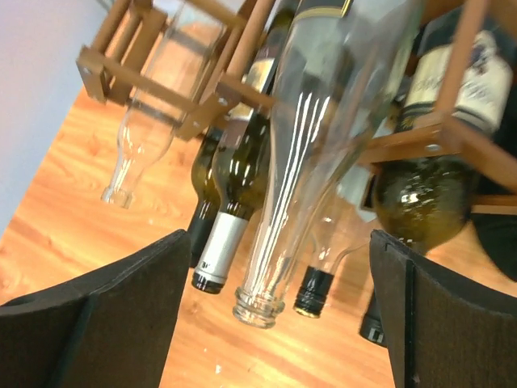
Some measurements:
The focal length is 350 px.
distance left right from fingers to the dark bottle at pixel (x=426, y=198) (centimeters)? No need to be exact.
10 cm to the right

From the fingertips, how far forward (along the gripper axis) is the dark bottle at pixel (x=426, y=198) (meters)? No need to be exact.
~0.08 m

